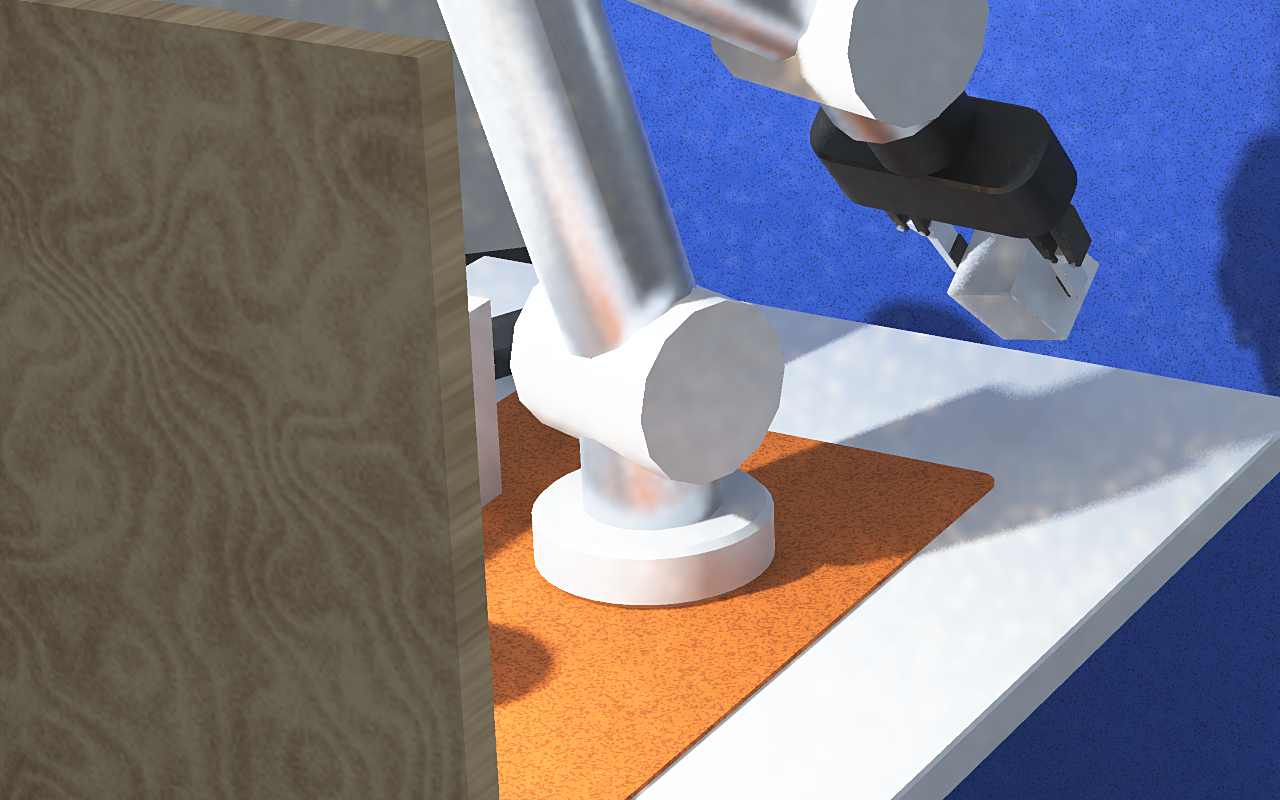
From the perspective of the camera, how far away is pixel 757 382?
1791 mm

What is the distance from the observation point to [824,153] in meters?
1.883

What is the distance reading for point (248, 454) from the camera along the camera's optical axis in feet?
4.086

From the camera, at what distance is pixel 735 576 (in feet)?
5.916

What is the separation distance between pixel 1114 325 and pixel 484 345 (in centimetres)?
52.7

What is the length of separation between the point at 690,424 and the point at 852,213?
1.908 feet

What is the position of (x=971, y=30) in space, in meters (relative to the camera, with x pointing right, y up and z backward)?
(0.173, 0.192, -1.749)

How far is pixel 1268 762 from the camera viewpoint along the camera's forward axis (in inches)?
90.37

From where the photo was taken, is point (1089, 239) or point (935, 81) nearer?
point (935, 81)

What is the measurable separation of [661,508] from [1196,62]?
55.4 cm

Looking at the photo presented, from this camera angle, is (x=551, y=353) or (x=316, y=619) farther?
(x=551, y=353)

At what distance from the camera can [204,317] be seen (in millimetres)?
1233

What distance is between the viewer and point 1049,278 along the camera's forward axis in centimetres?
196.9

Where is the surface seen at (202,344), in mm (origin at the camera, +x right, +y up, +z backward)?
(-161, 20, -1238)

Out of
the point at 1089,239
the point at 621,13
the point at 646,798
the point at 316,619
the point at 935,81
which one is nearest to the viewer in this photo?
the point at 316,619

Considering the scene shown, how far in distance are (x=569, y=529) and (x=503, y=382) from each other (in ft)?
1.028

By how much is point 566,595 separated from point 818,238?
0.590 meters

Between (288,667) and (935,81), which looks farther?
(935,81)

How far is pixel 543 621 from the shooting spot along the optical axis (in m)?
1.788

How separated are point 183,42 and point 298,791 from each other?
298 mm

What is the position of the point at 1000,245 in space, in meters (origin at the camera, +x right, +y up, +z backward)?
(0.213, 0.091, -1.980)

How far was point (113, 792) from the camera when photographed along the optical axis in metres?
1.351

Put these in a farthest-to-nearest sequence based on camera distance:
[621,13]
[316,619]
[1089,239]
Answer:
[621,13]
[1089,239]
[316,619]
